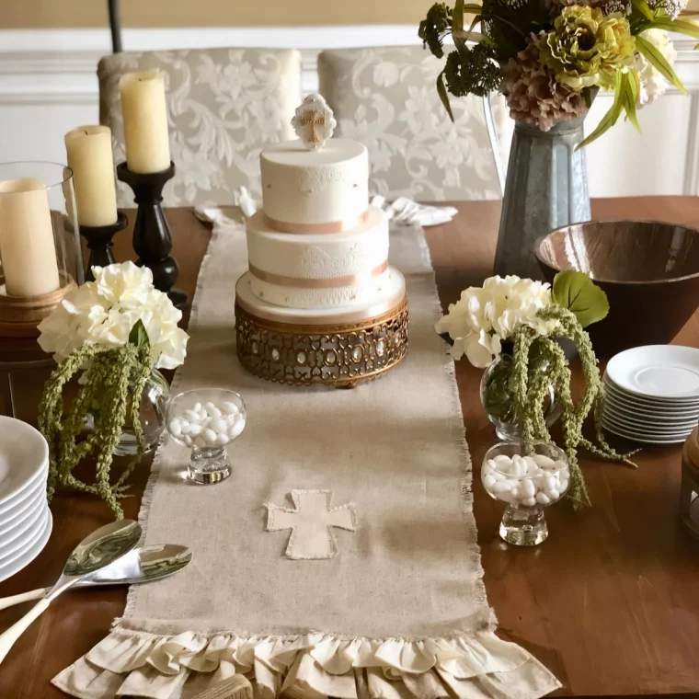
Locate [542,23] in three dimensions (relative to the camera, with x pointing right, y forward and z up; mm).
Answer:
(256, 1236, 434)

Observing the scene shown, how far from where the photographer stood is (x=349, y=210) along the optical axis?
1.21 meters

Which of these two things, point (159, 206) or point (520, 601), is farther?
point (159, 206)

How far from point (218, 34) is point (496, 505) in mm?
2094

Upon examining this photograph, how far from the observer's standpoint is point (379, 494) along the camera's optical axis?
102 cm

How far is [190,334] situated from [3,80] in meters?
1.77

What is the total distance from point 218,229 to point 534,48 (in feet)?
2.48

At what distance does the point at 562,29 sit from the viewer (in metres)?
1.17

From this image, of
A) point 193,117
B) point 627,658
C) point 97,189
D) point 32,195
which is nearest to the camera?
point 627,658

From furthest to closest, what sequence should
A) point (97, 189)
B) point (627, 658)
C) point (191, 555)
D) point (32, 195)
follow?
1. point (97, 189)
2. point (32, 195)
3. point (191, 555)
4. point (627, 658)

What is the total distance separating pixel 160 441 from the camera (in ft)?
3.65

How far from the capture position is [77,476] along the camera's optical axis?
3.44ft

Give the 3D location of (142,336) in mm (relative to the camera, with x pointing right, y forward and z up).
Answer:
(-230, 1028, 15)

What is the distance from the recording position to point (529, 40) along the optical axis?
4.06 feet

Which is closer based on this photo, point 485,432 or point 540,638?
point 540,638

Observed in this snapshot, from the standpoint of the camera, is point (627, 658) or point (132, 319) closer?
point (627, 658)

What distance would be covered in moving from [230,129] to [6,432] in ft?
4.15

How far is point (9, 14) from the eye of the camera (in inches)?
105

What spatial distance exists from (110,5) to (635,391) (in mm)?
2066

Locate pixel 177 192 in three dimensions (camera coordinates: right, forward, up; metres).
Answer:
(-0.39, 2.09, 0.35)

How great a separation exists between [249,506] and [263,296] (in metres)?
0.33

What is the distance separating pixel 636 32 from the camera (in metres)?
1.21

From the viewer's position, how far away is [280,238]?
1195mm
